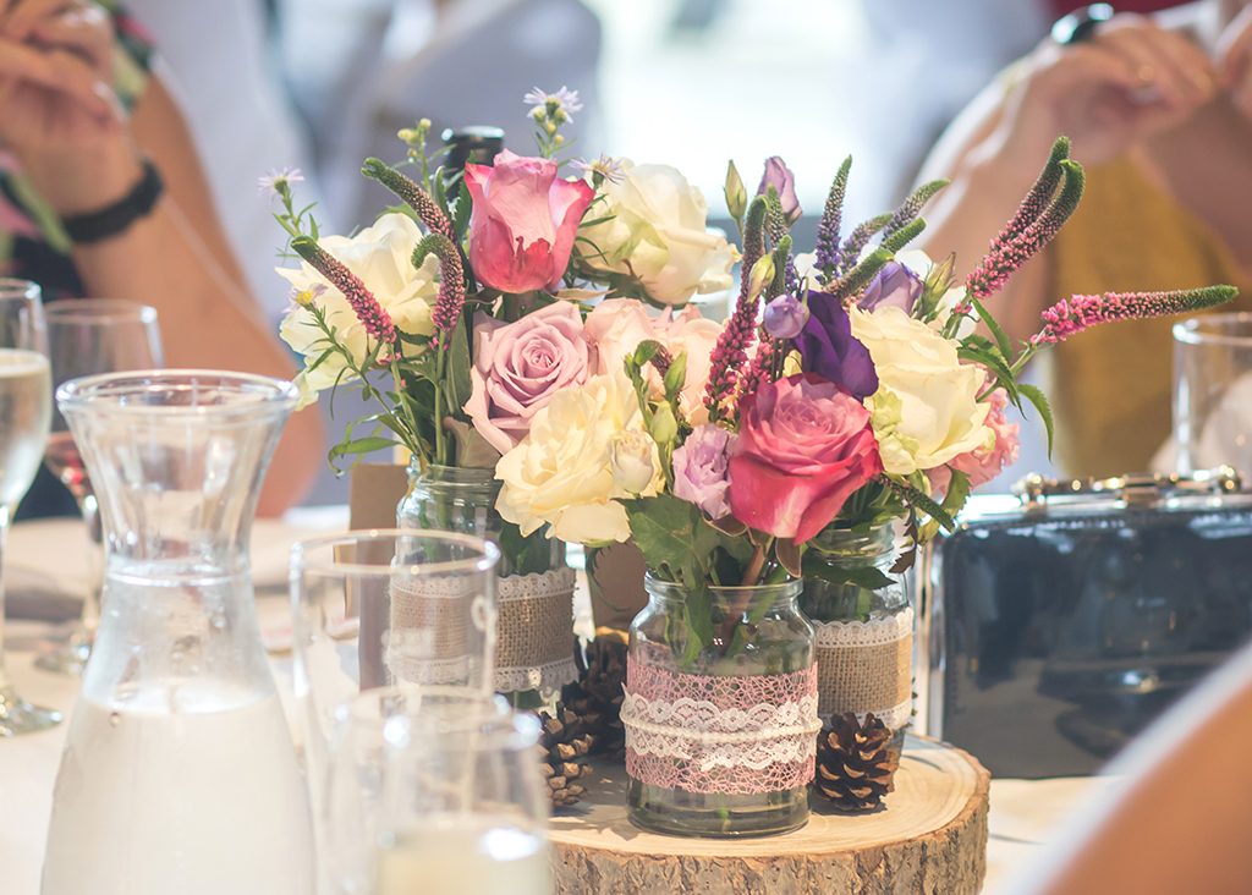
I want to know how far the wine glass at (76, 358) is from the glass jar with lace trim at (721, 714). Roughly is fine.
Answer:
~55 cm
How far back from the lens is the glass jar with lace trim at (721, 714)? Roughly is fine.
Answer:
It's about 94 cm away.
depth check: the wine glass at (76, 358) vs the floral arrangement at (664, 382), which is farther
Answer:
The wine glass sits farther back.
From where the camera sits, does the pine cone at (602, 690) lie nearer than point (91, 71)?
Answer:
yep
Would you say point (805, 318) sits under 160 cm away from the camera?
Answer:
yep
